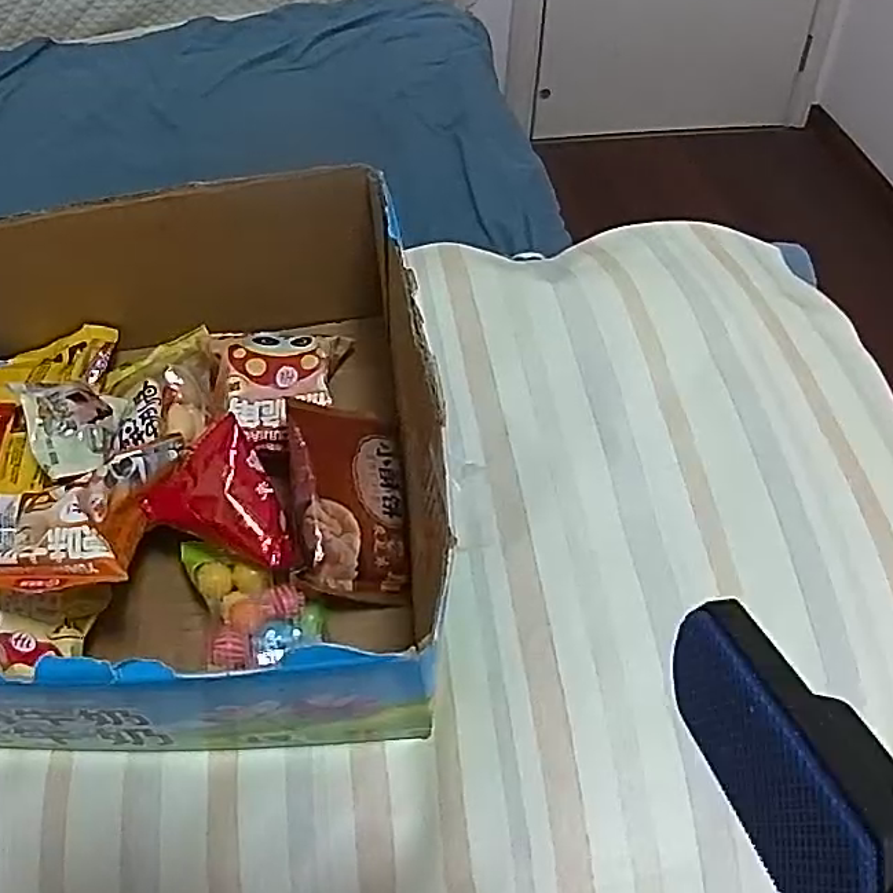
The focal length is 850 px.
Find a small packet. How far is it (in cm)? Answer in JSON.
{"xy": [344, 463], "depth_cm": 38.1}
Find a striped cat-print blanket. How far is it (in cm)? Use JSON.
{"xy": [673, 425], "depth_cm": 40.5}
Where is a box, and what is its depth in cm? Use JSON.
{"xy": [282, 252], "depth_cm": 44.9}
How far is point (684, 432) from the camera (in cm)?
40.2
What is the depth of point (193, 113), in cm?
130.0
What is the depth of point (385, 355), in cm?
46.9
